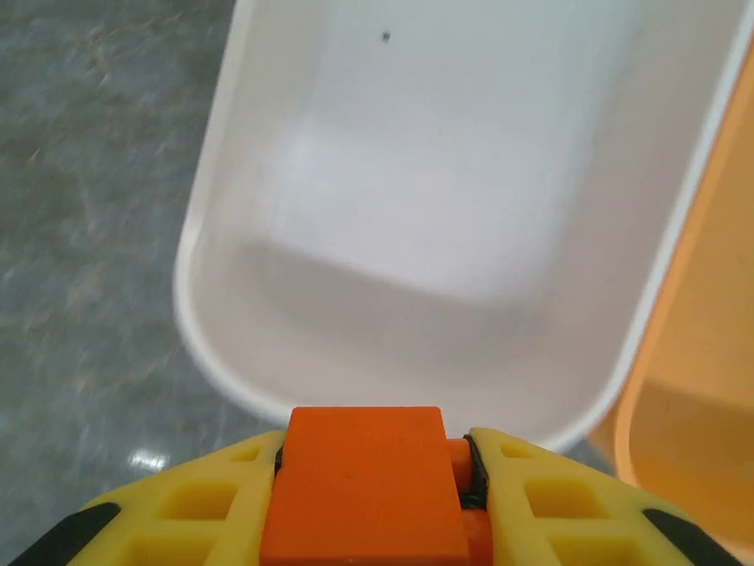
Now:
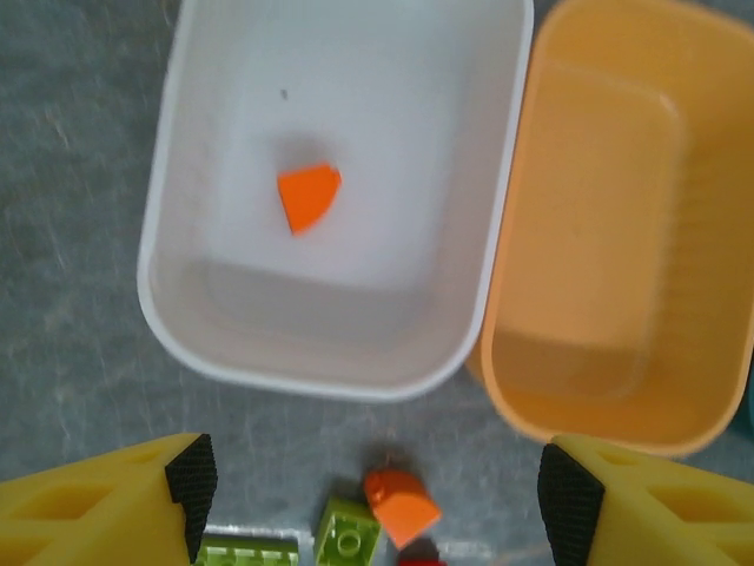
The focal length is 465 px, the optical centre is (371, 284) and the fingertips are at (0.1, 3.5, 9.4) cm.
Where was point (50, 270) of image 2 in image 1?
[78, 234]
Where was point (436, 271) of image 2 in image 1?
[549, 288]
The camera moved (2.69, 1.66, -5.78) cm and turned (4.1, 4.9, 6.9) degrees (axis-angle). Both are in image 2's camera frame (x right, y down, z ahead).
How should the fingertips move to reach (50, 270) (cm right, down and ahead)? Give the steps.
Match in image 1: (78, 234)
Lens distortion: small
Without the rotation = (78, 234) rotated by (-4.1, -4.9, -6.9) degrees = (18, 305)
Parallax in y = 305 - 270 = 35 px
Pixels from centre = 305 - 284 = 21 px
Depth = (focal length * move down - pixels from centre * move ahead) / parallax = (465 * 1.66 - 21 * (-5.78)) / 35 = (771.9 - (-121.38)) / 35 = 893.28 / 35 = 25.5 cm
Right of the camera ≈ -17.8 cm
Down from the camera ≈ -0.7 cm
Offset = (right, down, depth) - fingertips = (-17.8, -0.7, 25.5) - (0.1, 3.5, 9.4) = (-17.9, -4.2, 16.1) cm
Would closing now pinch that exact spot? no
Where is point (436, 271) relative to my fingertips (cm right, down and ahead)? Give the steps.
Match in image 1: (549, 288)
Lens distortion: small
Without the rotation = (549, 288) rotated by (-4.1, -4.9, -6.9) degrees = (506, 302)
Parallax in x = 506 - 436 = 70 px
Pixels from centre = 506 - 371 = 135 px
Depth = (focal length * move right - pixels from centre * move ahead) / parallax = (465 * 2.69 - 135 * (-5.78)) / 70 = (1250.85 - (-780.3)) / 70 = 2031.15 / 70 = 29.0 cm
Right of the camera = (x - centre x) * depth / focal length = (436 - 371) * 29.0 / 465 = 4.1 cm
Down from the camera = (y - centre y) * depth / focal length = (271 - 284) * 29.0 / 465 = -0.8 cm
Offset = (right, down, depth) - fingertips = (4.1, -0.8, 29.0) - (0.1, 3.5, 9.4) = (4.0, -4.3, 19.6) cm
Would closing now pinch that exact spot? no
